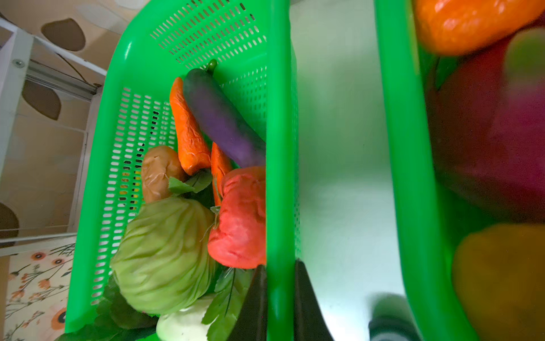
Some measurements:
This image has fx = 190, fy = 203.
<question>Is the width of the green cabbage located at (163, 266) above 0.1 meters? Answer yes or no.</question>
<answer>no</answer>
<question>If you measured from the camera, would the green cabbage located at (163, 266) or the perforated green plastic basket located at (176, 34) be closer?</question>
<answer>the green cabbage</answer>
